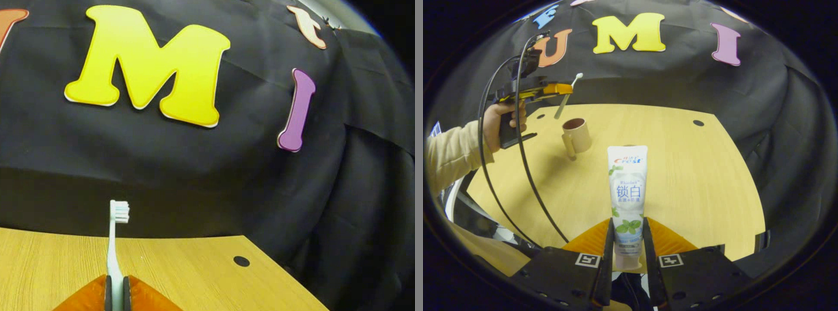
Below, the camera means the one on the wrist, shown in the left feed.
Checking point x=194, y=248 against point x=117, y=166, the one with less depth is point x=117, y=166.
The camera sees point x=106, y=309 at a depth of 82 mm.
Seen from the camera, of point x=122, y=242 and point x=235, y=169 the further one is point x=235, y=169.
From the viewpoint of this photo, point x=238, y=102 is 564 mm away.
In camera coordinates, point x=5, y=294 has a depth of 164 mm.
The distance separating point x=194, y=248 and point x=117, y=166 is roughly 349 mm.
